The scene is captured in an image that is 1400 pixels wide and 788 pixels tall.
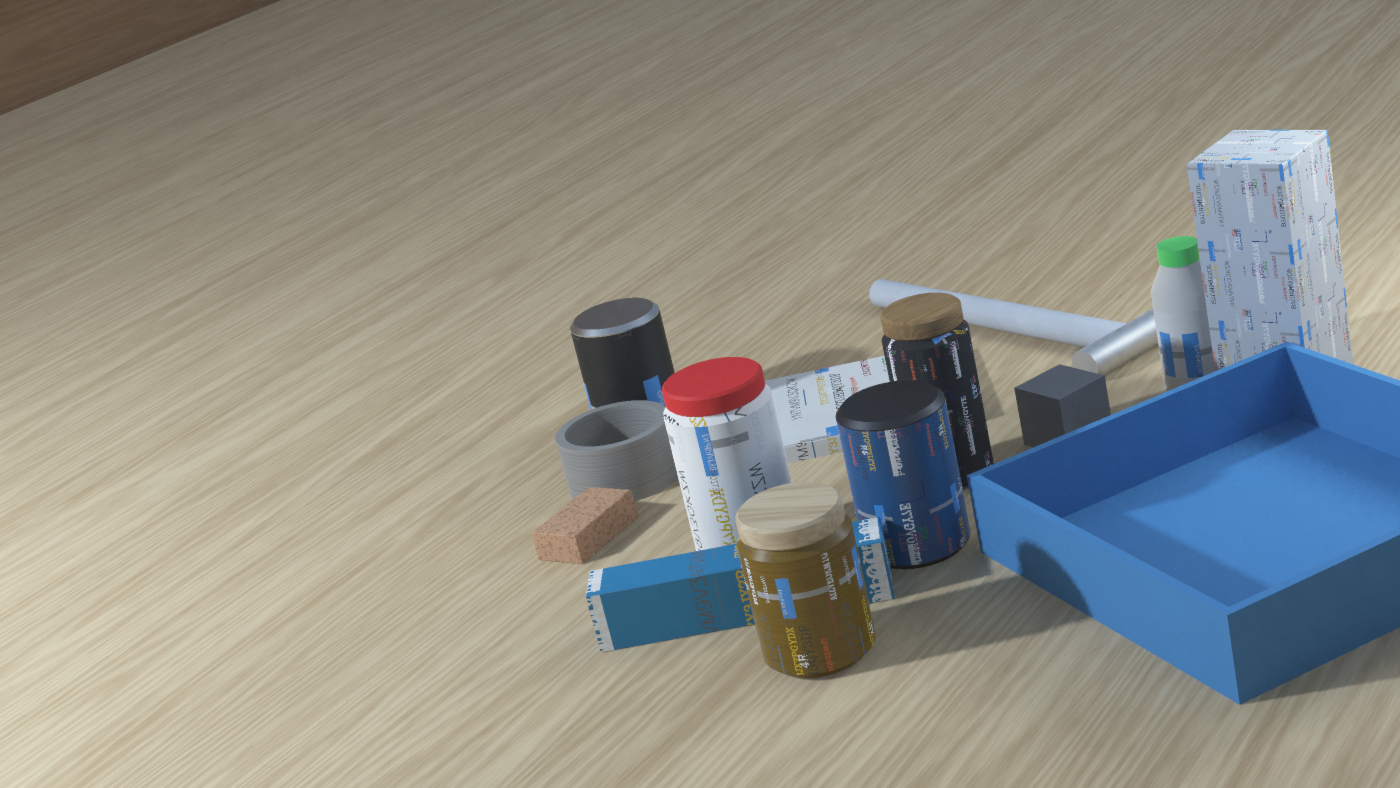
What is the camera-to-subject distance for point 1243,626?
1157mm

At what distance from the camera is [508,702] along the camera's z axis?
4.454 feet

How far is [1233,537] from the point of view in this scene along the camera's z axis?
1343 mm

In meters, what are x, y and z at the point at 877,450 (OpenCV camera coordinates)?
(0.116, 0.037, 1.372)

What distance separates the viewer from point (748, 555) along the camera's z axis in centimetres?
128.1

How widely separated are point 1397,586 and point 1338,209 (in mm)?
733

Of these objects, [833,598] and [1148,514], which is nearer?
[833,598]

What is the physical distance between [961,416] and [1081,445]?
0.326 ft

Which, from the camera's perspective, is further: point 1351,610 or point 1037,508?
point 1037,508

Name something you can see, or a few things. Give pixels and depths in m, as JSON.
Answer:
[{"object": "box", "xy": [1270, 244], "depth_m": 1.451}]

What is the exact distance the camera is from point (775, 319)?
6.279 feet

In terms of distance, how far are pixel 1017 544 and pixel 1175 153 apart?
2.857 ft

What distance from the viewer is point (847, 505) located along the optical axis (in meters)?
1.519

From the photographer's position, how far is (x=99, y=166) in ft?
10.482

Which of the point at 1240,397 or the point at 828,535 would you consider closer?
the point at 828,535

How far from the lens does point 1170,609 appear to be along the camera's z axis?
120.4 centimetres

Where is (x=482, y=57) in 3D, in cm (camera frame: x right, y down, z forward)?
(-34.6, -53.5, 332.5)

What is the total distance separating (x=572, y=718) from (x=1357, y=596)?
48.2 centimetres
